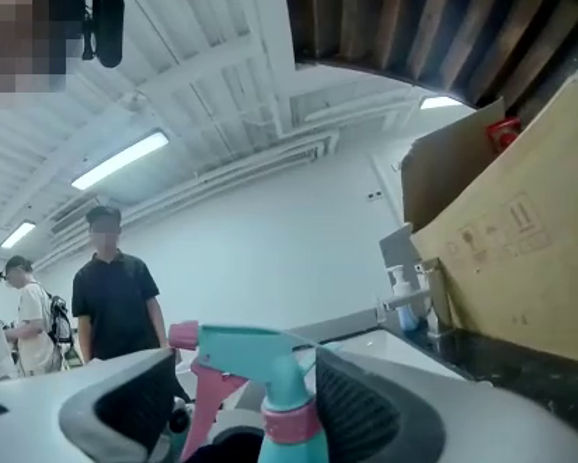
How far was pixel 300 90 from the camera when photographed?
1.823m

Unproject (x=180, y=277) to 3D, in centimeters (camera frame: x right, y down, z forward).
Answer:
(-148.2, 62.5, 260.9)

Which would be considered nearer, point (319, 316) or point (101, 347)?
point (101, 347)

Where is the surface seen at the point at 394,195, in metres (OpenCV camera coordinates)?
(1.352, -0.459, 2.666)

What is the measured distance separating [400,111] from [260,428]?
11.010 ft

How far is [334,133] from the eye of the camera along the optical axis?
2459 millimetres

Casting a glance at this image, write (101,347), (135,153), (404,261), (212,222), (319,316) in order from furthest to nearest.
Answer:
(212,222), (319,316), (135,153), (404,261), (101,347)

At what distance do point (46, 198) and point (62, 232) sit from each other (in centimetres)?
74.0

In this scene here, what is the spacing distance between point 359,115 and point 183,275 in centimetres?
302.0

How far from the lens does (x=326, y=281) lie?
2.519 meters

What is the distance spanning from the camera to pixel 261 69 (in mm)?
1500

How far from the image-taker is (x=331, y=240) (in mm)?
2617

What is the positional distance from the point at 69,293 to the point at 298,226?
4.180 meters

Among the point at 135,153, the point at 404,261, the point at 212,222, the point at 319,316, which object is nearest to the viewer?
the point at 404,261

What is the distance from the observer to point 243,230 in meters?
2.703

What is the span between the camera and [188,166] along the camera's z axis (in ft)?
8.432

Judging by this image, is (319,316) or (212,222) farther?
(212,222)

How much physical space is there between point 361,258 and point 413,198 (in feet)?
7.103

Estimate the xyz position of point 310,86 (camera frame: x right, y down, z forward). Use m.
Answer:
(0.247, -1.340, 1.815)

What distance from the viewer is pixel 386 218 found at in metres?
2.632

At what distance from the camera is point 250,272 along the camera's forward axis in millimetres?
2582

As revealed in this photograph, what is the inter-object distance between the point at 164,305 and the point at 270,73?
9.890ft
